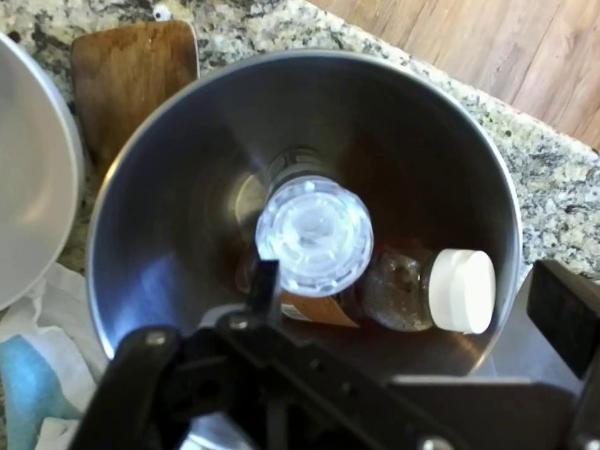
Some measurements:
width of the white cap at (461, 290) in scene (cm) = 3.4
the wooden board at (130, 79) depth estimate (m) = 0.275
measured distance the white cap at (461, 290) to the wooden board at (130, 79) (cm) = 22.2
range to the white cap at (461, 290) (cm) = 21.2
